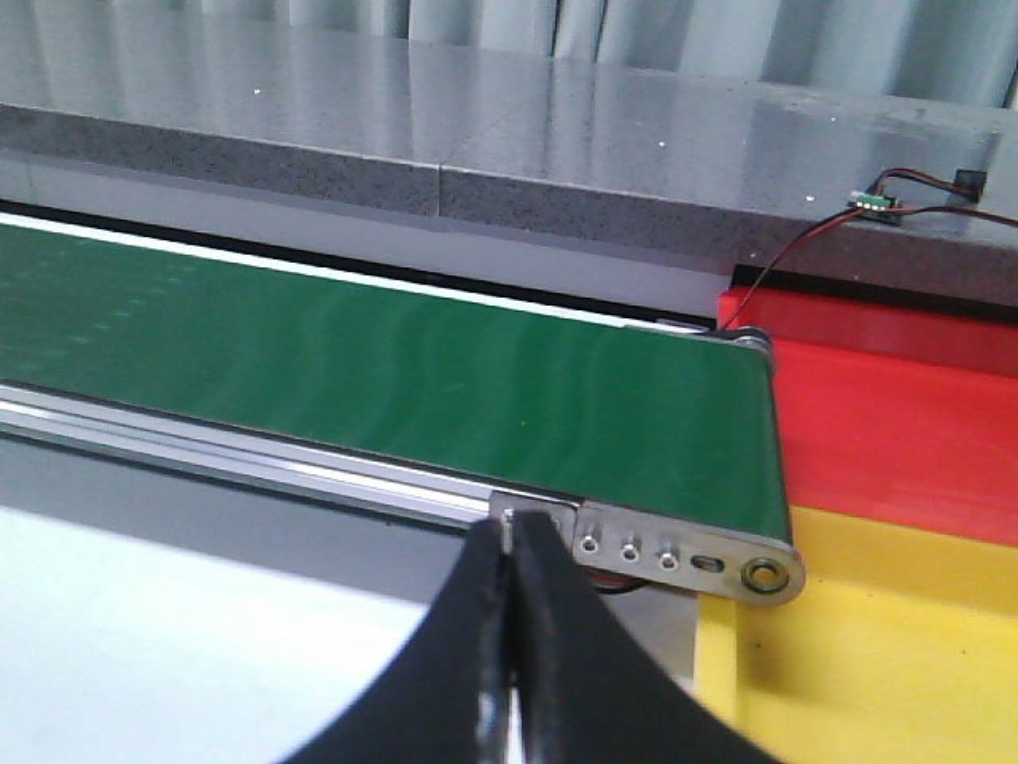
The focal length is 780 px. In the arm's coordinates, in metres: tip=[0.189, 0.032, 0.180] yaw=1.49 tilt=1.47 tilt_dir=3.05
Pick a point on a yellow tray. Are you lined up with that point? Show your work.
Yellow tray: at (888, 664)
Spot straight below the gripper: below the image
Error right in the image ≈ 0.161 m
Error up in the image ≈ 0.143 m
Image right, in the arm's axes = (cos(yaw), sin(yaw)) = (cos(1.49), sin(1.49)) = (0.081, 0.997)
Image up, in the arm's axes = (-sin(yaw), cos(yaw)) = (-0.997, 0.081)
Move = error right × image right + error up × image up = 0.161 × (0.081, 0.997) + 0.143 × (-0.997, 0.081) = (-0.130, 0.172) m
New position = tip + move = (0.189, 0.032) + (-0.130, 0.172) = (0.059, 0.204) m
Distance to move = √((-0.130)² + 0.172²) = 0.216 m
Lined up (within 0.02 m)? 0.216 ≥ 0.02, so no
